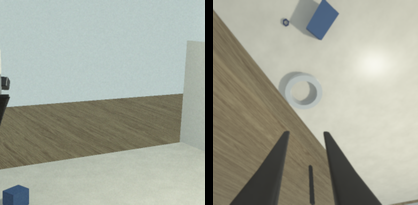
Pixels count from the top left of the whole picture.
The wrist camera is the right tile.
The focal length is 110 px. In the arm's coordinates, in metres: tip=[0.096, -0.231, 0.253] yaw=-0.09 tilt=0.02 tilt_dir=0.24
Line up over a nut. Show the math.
Nut: at (283, 22)
Where the gripper would land: (305, 72)
Error right in the picture: about -0.046 m
Error up in the picture: about 0.110 m
Picture right, in the arm's axes = (cos(yaw), sin(yaw)) = (cos(-0.09), sin(-0.09)) = (0.996, -0.090)
Picture up, in the arm's axes = (-sin(yaw), cos(yaw)) = (0.090, 0.996)
Move = error right * picture right + error up * picture up = -0.046 * (0.996, -0.090) + 0.110 * (0.090, 0.996) = (-0.036, 0.114) m
Goal = tip + move = (0.096, -0.231) + (-0.036, 0.114) = (0.060, -0.117) m
Distance to move = sqrt((-0.036)^2 + 0.114^2) = 0.120 m
Lined up to begin with (within 0.02 m)? 0.120 >= 0.02, so no
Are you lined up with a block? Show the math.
Block: at (322, 20)
Where the gripper would land: (305, 72)
Error right in the picture: about 0.032 m
Error up in the picture: about 0.109 m
Picture right, in the arm's axes = (cos(yaw), sin(yaw)) = (cos(-0.09), sin(-0.09)) = (0.996, -0.090)
Picture up, in the arm's axes = (-sin(yaw), cos(yaw)) = (0.090, 0.996)
Move = error right * picture right + error up * picture up = 0.032 * (0.996, -0.090) + 0.109 * (0.090, 0.996) = (0.042, 0.106) m
Goal = tip + move = (0.096, -0.231) + (0.042, 0.106) = (0.138, -0.125) m
Distance to move = sqrt(0.042^2 + 0.106^2) = 0.114 m
Lined up (within 0.02 m)? 0.114 >= 0.02, so no
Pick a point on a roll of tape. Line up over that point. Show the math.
Roll of tape: at (301, 103)
Where the gripper would land: (305, 72)
Error right in the picture: about -0.012 m
Error up in the picture: about -0.091 m
Picture right, in the arm's axes = (cos(yaw), sin(yaw)) = (cos(-0.09), sin(-0.09)) = (0.996, -0.090)
Picture up, in the arm's axes = (-sin(yaw), cos(yaw)) = (0.090, 0.996)
Move = error right * picture right + error up * picture up = -0.012 * (0.996, -0.090) + (-0.091) * (0.090, 0.996) = (-0.020, -0.090) m
Goal = tip + move = (0.096, -0.231) + (-0.020, -0.090) = (0.076, -0.321) m
Distance to move = sqrt((-0.020)^2 + (-0.090)^2) = 0.092 m
Lined up to begin with (within 0.02 m)? 0.092 >= 0.02, so no
